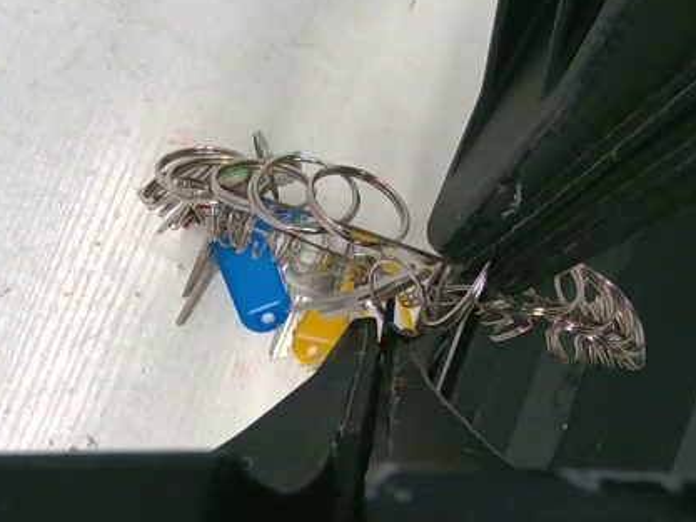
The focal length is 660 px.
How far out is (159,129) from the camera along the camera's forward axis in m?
0.284

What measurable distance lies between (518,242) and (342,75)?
0.691ft

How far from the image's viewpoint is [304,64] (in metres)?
0.293

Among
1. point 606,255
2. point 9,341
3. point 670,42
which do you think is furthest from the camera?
point 606,255

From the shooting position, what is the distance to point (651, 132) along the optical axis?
0.078 meters

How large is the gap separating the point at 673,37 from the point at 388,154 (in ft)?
0.771

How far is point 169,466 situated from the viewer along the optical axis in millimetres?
34

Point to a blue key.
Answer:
[251, 286]

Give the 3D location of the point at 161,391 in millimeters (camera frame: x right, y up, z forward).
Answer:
(-79, -56, 287)

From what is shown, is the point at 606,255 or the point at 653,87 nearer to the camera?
the point at 653,87

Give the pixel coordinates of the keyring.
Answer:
[583,319]

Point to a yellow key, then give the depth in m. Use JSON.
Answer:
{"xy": [317, 336], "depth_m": 0.291}

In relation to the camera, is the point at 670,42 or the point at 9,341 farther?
the point at 9,341

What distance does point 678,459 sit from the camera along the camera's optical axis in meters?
0.332

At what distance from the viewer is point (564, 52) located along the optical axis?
3.52 inches

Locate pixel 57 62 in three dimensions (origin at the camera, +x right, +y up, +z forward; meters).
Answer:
(-0.118, 0.081, 0.277)

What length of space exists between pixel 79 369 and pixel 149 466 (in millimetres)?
269

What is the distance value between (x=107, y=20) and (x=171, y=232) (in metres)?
0.091

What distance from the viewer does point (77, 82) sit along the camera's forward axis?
278 millimetres

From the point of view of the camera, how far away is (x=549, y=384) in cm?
31.7
